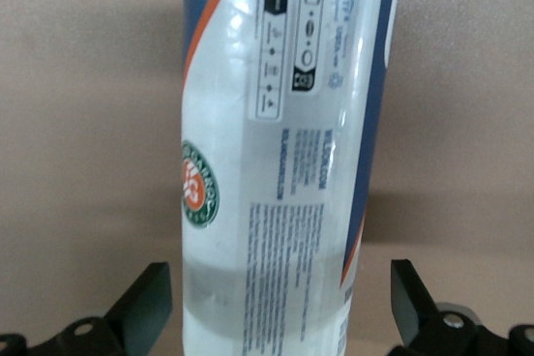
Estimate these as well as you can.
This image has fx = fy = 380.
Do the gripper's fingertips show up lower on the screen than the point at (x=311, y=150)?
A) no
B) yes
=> B) yes
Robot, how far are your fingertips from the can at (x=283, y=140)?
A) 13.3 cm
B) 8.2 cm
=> B) 8.2 cm
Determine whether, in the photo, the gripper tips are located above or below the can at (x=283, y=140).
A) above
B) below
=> B) below
